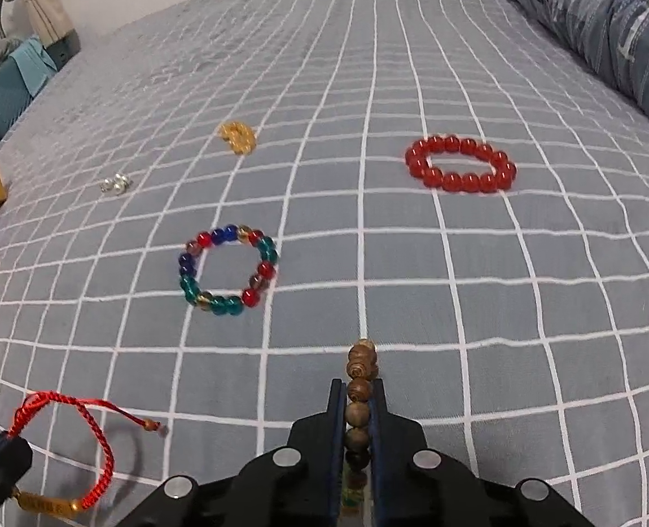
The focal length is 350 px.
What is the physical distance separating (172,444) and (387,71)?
428mm

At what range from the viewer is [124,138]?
37.1 centimetres

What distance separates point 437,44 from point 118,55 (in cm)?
84.7

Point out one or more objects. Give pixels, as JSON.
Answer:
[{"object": "red bead bracelet", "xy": [457, 163]}, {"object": "yellow bead bracelet", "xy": [237, 139]}, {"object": "brown wooden bead bracelet", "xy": [360, 383]}, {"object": "multicoloured glass bead bracelet", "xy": [227, 268]}]

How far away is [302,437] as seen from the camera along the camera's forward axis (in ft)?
0.276

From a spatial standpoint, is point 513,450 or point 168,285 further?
point 168,285

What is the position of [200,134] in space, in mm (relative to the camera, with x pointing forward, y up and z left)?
(325, 135, 129)

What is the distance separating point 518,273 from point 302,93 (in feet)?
0.973

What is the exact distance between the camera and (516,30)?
517 mm

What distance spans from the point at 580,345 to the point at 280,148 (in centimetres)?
25.7

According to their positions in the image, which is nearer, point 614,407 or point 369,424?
point 369,424

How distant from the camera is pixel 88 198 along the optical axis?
0.957 ft

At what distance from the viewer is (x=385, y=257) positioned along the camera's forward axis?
0.193 meters

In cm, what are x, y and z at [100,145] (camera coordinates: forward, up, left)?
(37.8, 16.6, 30.3)

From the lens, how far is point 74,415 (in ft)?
0.513

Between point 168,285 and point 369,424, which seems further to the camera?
point 168,285

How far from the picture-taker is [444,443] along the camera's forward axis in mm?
130

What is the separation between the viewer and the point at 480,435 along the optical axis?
5.08 inches
